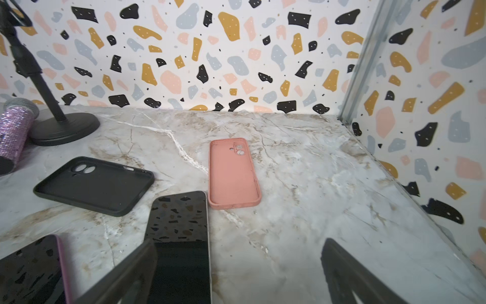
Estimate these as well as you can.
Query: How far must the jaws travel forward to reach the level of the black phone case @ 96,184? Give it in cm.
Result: About 14.9 cm along the axis.
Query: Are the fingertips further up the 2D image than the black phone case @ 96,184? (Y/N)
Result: N.
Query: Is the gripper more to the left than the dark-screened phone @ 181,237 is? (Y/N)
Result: N.
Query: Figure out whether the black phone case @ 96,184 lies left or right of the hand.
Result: For the black phone case @ 96,184, it's left.
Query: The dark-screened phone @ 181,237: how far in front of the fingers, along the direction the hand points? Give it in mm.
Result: Roughly 68 mm ahead of the tips.
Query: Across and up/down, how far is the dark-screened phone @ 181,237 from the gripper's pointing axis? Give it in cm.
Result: It's 6.3 cm to the left and 7.9 cm down.
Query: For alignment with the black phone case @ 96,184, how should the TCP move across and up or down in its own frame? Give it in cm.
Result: To center the black phone case @ 96,184 on the tool axis, the gripper moves 21.4 cm to the left and 7.0 cm down.
